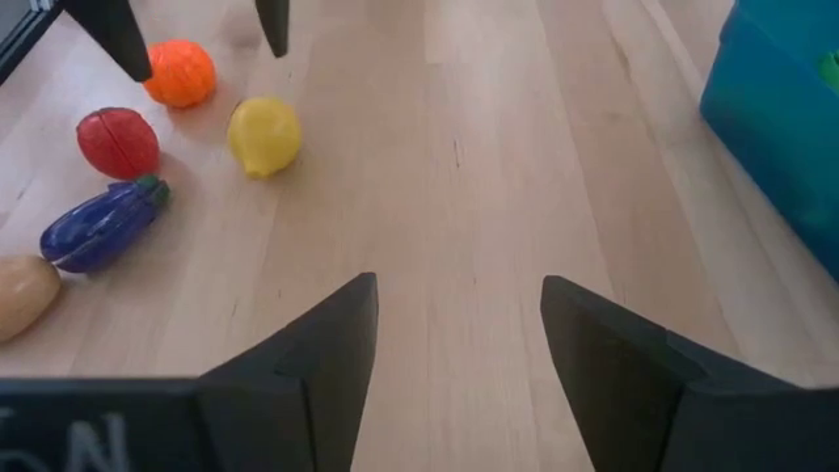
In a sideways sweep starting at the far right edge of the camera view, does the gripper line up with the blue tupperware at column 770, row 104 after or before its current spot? before
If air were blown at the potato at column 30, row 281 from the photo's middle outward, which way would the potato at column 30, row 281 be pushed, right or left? left
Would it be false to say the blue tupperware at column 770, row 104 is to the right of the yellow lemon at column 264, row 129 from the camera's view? no
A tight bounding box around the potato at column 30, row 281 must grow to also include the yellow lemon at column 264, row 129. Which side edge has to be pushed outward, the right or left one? right
